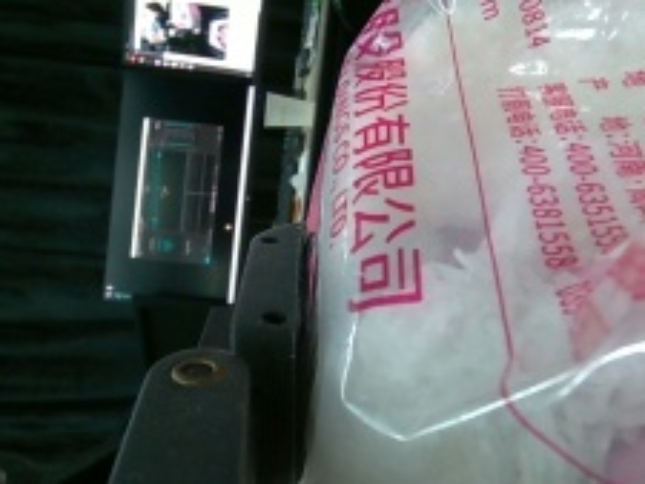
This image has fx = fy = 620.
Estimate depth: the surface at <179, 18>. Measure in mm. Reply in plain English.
Measured from the camera, the surface at <179, 18> is 1859 mm away.
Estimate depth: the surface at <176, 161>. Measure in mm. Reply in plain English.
Measured from the camera, the surface at <176, 161> is 1877 mm away.
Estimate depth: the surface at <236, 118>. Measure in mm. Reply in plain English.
Measured from the camera, the surface at <236, 118> is 1873 mm away.
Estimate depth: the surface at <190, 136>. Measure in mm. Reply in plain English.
Measured from the camera, the surface at <190, 136> is 1874 mm away.
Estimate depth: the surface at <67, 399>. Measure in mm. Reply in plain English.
Measured from the camera, the surface at <67, 399> is 2310 mm away.
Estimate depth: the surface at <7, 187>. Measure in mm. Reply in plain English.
Measured from the camera, the surface at <7, 187> is 2261 mm away.
